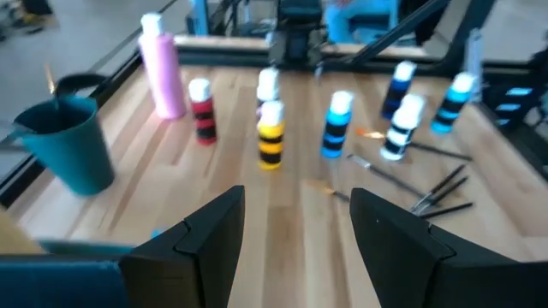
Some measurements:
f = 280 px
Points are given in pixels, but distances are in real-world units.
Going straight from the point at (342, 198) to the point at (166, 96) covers thirty-three centimetres.
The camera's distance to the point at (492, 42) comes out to three hundred eight centimetres.
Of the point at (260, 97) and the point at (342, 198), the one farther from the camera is the point at (260, 97).
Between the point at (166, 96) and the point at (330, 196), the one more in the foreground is the point at (330, 196).
